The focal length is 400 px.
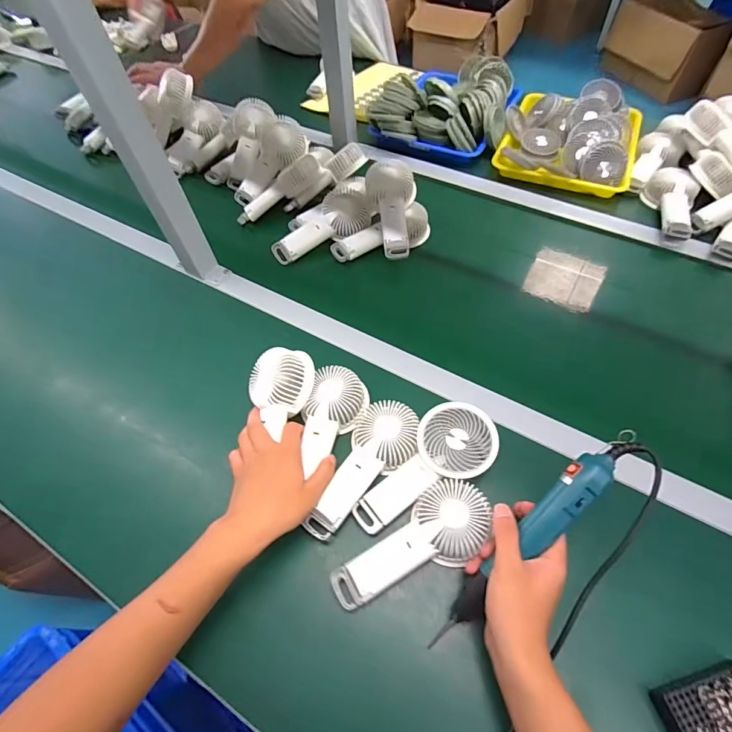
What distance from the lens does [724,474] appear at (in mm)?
492

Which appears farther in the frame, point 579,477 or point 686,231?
point 686,231

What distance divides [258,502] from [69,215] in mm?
790

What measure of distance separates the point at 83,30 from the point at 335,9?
426 millimetres

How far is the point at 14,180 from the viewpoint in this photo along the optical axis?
910mm

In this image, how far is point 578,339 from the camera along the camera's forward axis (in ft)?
1.99

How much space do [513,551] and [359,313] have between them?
478mm

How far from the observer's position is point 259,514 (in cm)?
37.1

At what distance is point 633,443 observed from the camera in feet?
1.19

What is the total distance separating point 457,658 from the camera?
37.1 centimetres

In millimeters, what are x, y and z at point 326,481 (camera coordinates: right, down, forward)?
(-43, 131, 442)

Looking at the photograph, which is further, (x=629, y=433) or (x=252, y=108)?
(x=252, y=108)

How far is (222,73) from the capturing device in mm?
1222

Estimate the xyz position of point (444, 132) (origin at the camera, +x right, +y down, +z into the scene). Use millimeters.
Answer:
(157, -458, 809)

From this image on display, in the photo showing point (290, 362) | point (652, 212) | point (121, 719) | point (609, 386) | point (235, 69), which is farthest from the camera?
point (235, 69)

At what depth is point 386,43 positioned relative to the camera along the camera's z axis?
1162 mm

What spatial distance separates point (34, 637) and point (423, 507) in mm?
569

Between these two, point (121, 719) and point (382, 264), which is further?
point (382, 264)

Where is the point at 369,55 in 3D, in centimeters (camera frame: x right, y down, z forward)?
(1.3, -81.6, 110.0)

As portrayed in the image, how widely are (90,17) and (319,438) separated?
1.619 feet

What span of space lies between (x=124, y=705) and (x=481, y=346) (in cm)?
62.8

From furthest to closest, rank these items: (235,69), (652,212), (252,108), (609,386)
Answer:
1. (235,69)
2. (252,108)
3. (652,212)
4. (609,386)

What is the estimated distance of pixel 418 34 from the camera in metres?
2.32
